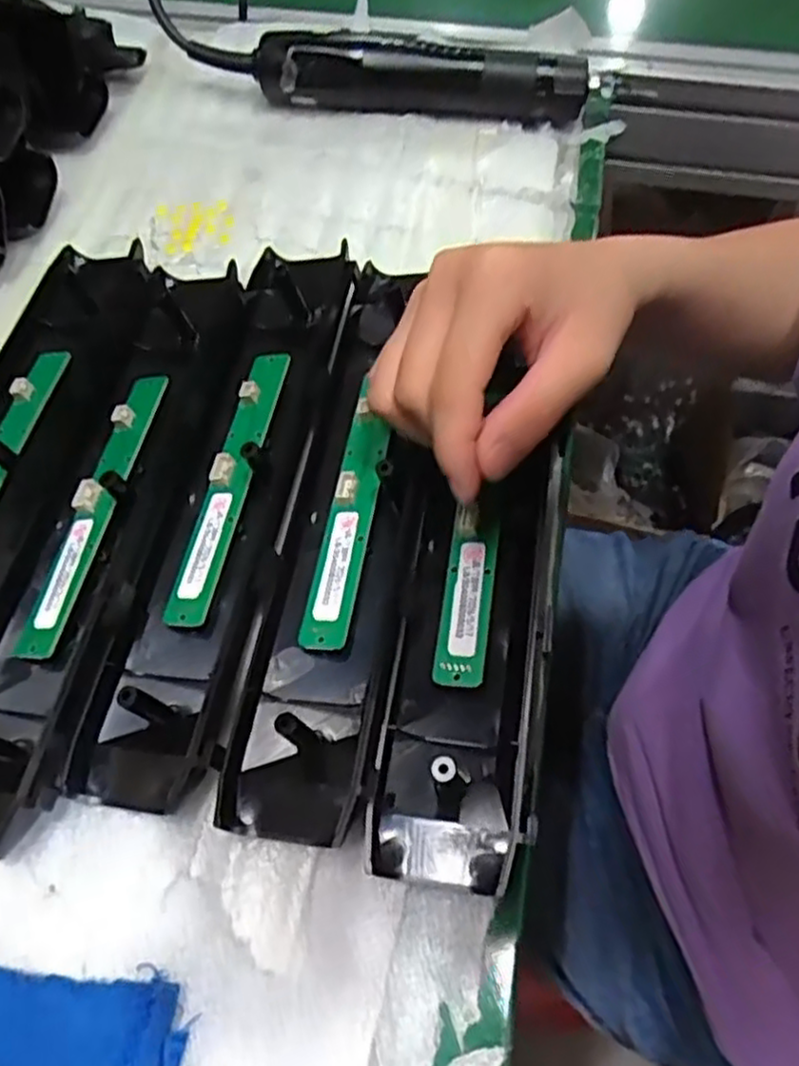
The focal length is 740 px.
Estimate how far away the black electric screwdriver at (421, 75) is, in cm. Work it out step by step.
Opposite edges: (255, 64), (588, 90)
Actual size parallel to the image plane ≈ 20.0 cm
Size in the image = √((588 − 255)² + (90 − 64)²) = 334 px
Distance from the camera = focal length × actual size ÷ size in the image = 740 × 20.0 ÷ 334 = 44.3 cm
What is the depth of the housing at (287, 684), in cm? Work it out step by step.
Opposite edges: (387, 276), (283, 841)
Actual size parallel to the image plane ≈ 24.3 cm
Size in the image = √((387 − 283)² + (841 − 276)²) = 574 px
Distance from the camera = focal length × actual size ÷ size in the image = 740 × 24.3 ÷ 574 = 31.3 cm
